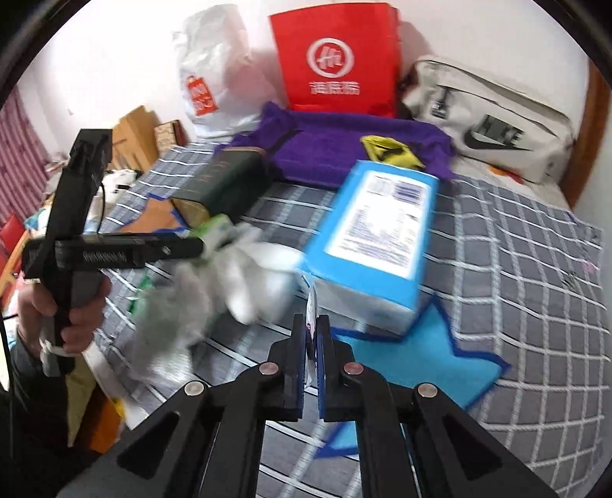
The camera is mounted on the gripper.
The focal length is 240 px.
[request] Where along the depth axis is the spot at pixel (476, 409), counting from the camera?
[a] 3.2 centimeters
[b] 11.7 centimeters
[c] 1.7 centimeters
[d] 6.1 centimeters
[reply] b
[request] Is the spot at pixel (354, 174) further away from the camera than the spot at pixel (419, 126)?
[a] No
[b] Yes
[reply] a
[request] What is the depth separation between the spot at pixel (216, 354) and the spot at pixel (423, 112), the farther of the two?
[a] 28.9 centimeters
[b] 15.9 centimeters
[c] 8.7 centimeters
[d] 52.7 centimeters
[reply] b
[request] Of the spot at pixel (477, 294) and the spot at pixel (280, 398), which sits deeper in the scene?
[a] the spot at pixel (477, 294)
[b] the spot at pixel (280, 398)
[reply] a
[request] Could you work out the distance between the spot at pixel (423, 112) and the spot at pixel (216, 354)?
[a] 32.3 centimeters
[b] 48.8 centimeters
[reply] b
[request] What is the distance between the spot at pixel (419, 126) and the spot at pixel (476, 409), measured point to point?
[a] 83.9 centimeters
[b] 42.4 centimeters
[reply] b
